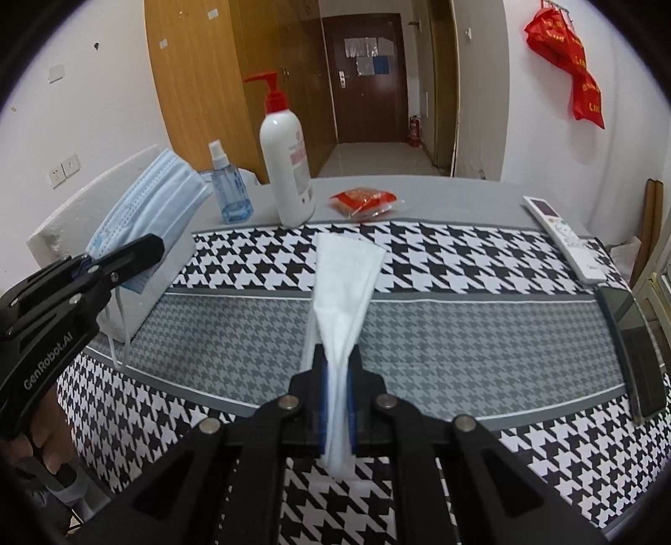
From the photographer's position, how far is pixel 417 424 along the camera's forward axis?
0.209 feet

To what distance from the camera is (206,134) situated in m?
1.14

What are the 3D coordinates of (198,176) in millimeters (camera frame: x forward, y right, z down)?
(144, -93, -74)

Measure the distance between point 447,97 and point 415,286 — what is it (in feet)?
8.56

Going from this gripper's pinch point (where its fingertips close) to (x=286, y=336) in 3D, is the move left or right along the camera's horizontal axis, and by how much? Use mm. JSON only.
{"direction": "left", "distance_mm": 41}

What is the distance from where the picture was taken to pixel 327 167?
258.5 cm

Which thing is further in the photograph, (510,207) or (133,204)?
(510,207)

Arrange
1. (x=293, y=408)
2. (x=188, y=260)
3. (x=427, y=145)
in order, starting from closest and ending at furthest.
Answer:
(x=293, y=408), (x=188, y=260), (x=427, y=145)

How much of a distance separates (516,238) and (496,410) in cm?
22.4

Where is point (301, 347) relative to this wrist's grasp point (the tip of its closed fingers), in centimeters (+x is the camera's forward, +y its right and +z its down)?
(6.5, -2.8, 1.2)

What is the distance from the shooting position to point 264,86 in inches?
45.32

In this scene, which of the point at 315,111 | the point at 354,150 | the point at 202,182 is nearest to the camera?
the point at 202,182

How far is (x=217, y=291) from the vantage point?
0.25m

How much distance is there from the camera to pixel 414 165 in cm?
244.5

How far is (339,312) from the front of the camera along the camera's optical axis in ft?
0.40

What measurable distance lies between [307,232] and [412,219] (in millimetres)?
131

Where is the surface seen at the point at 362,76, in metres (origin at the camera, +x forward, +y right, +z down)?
(2.588, 0.363, -2.789)

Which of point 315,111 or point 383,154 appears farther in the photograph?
point 383,154

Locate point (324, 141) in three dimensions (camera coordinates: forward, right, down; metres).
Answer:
(2.636, -0.127, -1.653)

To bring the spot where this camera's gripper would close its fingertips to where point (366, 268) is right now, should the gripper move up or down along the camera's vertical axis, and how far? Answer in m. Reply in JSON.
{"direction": "up", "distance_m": 0.045}

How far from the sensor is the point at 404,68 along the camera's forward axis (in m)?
2.41

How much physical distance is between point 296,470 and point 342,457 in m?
0.06

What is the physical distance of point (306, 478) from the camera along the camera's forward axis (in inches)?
4.85

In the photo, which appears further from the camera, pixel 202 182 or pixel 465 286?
pixel 465 286

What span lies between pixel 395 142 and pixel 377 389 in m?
3.86

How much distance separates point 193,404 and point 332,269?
5.97 inches

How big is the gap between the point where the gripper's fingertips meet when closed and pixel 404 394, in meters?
0.06
